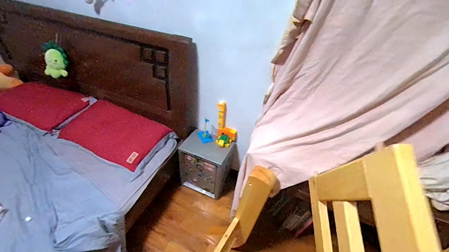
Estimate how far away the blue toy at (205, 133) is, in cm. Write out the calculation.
Endpoints: (205, 118), (210, 142)
True size ≈ 16.7 cm
Size in the image = √((210 - 205)² + (142 - 118)²) = 25 px
Focal length ≈ 210 px
Depth = focal length × true size / size in the image = 210 × 16.7 / 25 = 140.3 cm
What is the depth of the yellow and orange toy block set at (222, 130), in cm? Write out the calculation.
Endpoints: (225, 101), (224, 147)
True size ≈ 31.0 cm
Size in the image = √((225 - 224)² + (147 - 101)²) = 46 px
Depth = focal length × true size / size in the image = 210 × 31.0 / 46 = 141.5 cm
